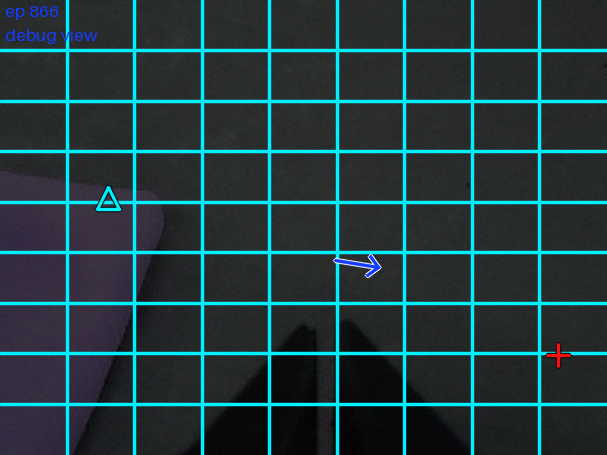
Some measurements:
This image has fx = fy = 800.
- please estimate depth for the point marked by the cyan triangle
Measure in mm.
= 368
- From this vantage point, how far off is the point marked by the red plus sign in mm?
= 360
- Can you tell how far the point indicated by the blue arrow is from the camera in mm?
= 387
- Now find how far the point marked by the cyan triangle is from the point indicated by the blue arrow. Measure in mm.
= 131
